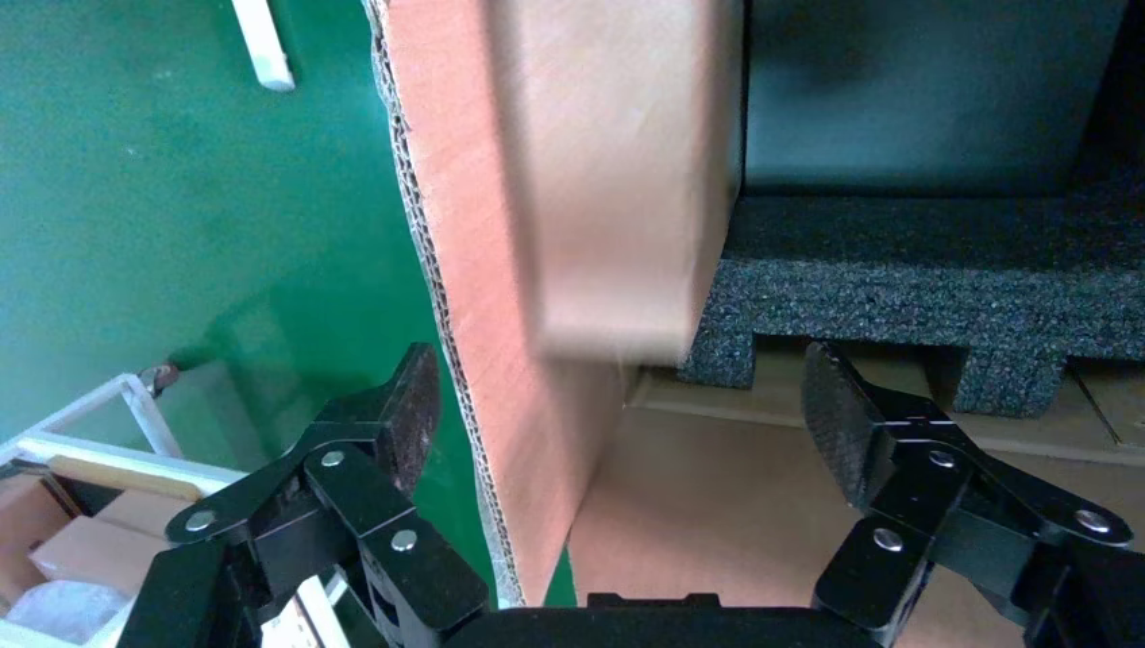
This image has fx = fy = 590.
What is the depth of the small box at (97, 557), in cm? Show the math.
True span ≈ 12.8 cm
Edge pixels: (93, 582), (105, 522)
Span in pixels = √((105 − 93)² + (582 − 522)²) = 61 px
Distance = focal length × true span ÷ span in pixels = 590 × 12.8 ÷ 61 = 123.8 cm
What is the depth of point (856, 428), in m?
0.129
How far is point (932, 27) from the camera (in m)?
0.273
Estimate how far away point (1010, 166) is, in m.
0.294
